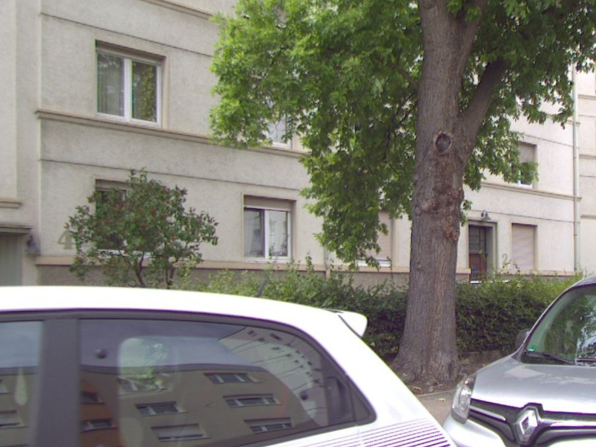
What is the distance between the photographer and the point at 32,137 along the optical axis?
14.7 meters

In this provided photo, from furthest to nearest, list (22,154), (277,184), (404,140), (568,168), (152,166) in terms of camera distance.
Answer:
1. (568,168)
2. (277,184)
3. (152,166)
4. (22,154)
5. (404,140)

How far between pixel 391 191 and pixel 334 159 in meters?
1.38

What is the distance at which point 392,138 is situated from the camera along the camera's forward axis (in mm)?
11001

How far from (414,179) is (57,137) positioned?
8716 millimetres

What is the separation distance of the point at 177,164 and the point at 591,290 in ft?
41.5

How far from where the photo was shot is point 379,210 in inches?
433

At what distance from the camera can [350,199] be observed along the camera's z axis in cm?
1084

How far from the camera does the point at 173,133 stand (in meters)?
16.2

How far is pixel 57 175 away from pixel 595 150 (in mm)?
27117

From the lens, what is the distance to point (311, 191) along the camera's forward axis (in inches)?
470

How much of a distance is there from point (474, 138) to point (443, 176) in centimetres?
96

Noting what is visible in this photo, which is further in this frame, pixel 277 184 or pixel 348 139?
pixel 277 184

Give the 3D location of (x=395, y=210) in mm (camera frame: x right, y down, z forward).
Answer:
(1907, -246, 12587)

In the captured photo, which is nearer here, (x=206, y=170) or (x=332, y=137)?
(x=332, y=137)

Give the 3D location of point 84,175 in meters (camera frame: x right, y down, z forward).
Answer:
(-4.59, -0.96, 15.04)

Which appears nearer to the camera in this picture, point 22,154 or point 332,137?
point 332,137

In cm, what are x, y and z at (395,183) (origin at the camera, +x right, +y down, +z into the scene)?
(178, -70, 1186)

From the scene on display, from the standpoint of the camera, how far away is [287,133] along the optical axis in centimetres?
945

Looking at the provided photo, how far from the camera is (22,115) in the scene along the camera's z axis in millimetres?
14598

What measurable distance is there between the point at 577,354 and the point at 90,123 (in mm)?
13047

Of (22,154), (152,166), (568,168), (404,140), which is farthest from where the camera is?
(568,168)

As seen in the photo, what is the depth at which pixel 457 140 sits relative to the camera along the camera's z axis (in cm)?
938
